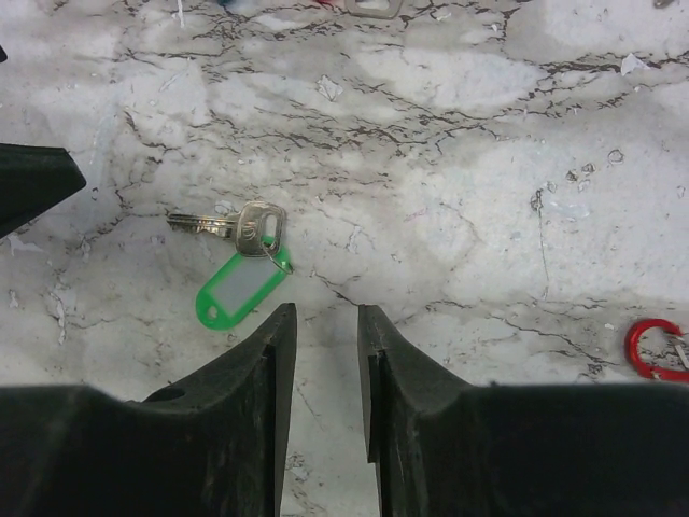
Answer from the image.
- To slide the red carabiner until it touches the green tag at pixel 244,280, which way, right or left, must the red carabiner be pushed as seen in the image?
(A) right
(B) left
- (B)
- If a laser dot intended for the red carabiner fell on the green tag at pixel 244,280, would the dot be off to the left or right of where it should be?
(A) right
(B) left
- (B)
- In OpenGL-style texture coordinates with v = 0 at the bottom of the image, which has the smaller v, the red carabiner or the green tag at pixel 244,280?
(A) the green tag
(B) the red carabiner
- (B)
